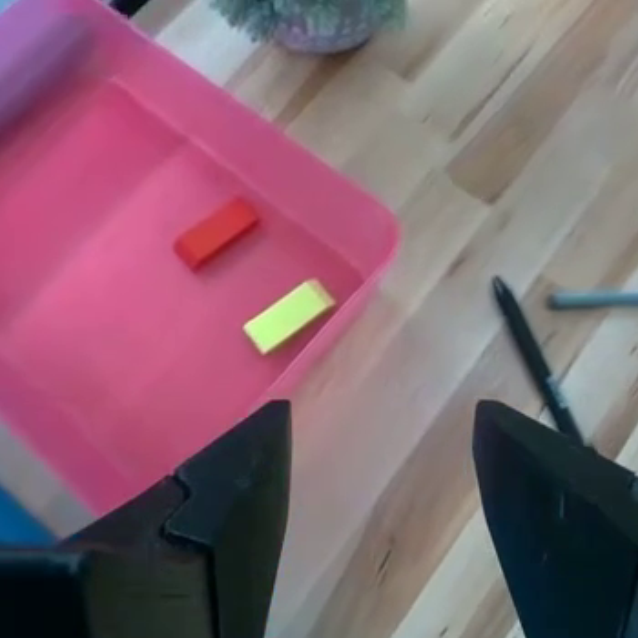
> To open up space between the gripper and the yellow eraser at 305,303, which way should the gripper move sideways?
right
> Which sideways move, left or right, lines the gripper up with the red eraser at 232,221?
left
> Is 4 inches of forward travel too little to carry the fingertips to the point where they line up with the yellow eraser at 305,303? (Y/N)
Y
